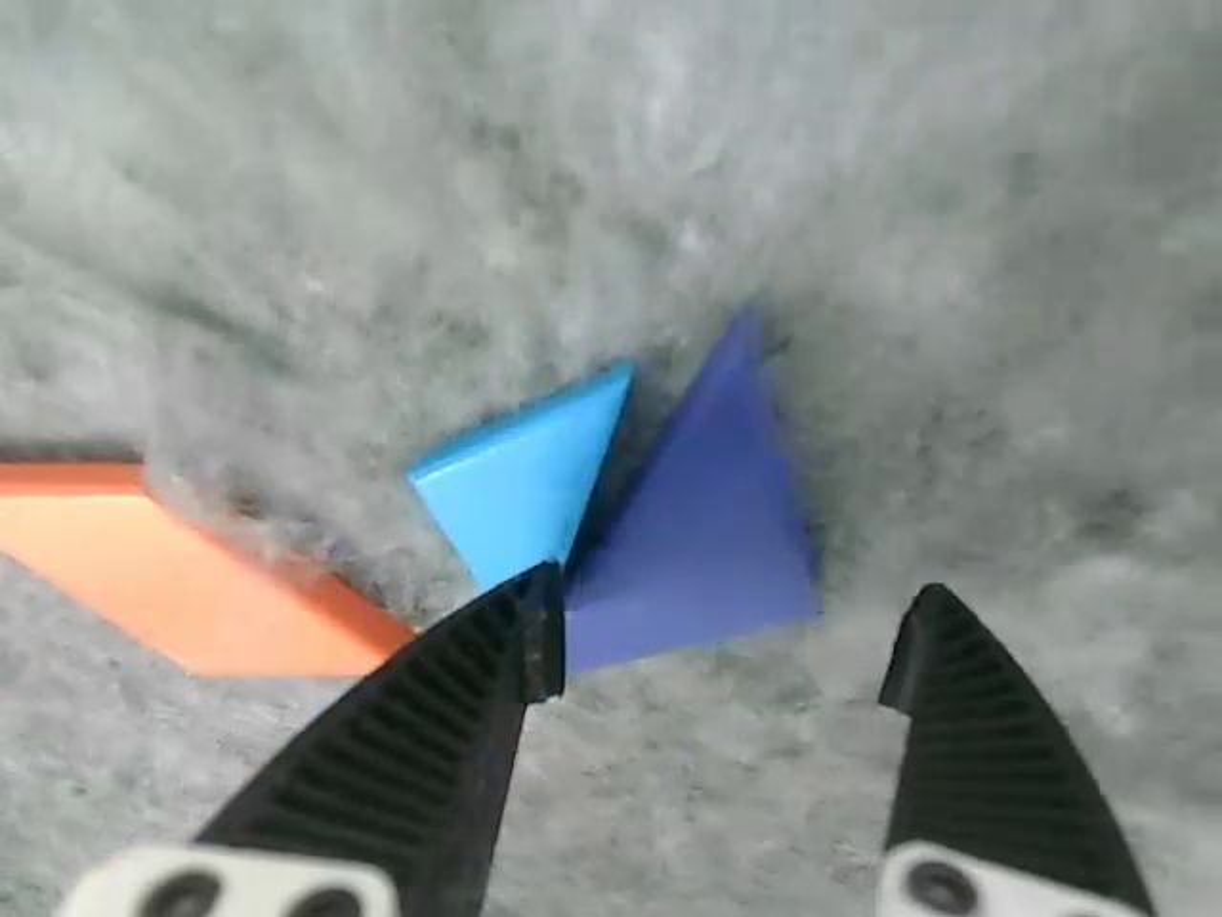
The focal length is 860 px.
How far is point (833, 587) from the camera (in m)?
0.13
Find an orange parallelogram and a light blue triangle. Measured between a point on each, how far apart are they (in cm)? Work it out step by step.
Orange parallelogram: pixel (222, 612), depth ≈ 12.9 cm
Light blue triangle: pixel (506, 488), depth ≈ 11.9 cm
Offset in the image plane ≈ 4.8 cm
Depth offset = 12.9 − 11.9 = 1.0 cm
Straight-line distance = √(offset in the image plane² + depth offset²) = √(4.8² + 1.0²) = 4.9 cm
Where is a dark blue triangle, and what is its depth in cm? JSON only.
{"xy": [701, 562], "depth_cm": 12.6}
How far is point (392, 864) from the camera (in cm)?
7.7
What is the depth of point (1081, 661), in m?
0.14
